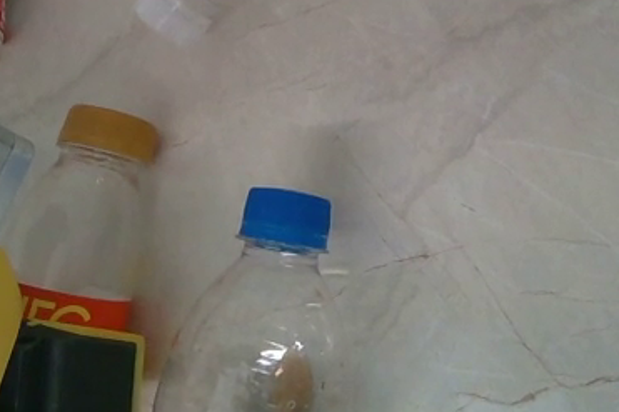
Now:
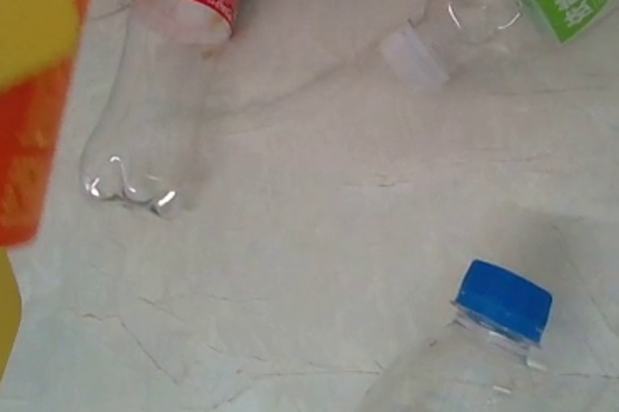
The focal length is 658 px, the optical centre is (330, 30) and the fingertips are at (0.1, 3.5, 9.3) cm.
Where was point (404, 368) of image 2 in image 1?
[205, 314]
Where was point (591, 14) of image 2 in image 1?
out of view
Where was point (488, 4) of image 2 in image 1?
out of view
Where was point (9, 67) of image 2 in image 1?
out of view
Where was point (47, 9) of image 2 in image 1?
out of view
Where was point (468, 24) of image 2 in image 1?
out of view
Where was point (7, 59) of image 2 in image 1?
out of view
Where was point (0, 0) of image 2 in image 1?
out of view
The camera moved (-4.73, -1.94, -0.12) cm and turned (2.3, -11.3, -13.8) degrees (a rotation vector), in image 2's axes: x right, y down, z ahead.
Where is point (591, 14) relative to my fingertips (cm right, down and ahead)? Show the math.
In image 1: out of view, so can't triangulate
Depth ~ 27.5 cm
Right of the camera = (x - centre x) * depth / focal length = (591 - 330) * 27.5 / 658 = 10.9 cm
Down from the camera = (y - centre y) * depth / focal length = (14 - 30) * 27.5 / 658 = -0.7 cm
Offset = (right, down, depth) - fingertips = (10.9, -0.7, 27.5) - (0.1, 3.5, 9.3) = (10.8, -4.2, 18.2) cm
Between the fingers? no
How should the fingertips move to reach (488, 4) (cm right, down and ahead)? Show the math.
In image 1: out of view, so can't triangulate
Depth ~ 26.8 cm
Right of the camera = (x - centre x) * depth / focal length = (488 - 330) * 26.8 / 658 = 6.4 cm
Down from the camera = (y - centre y) * depth / focal length = (4 - 30) * 26.8 / 658 = -1.1 cm
Offset = (right, down, depth) - fingertips = (6.4, -1.1, 26.8) - (0.1, 3.5, 9.3) = (6.3, -4.6, 17.5) cm
Between the fingers? no
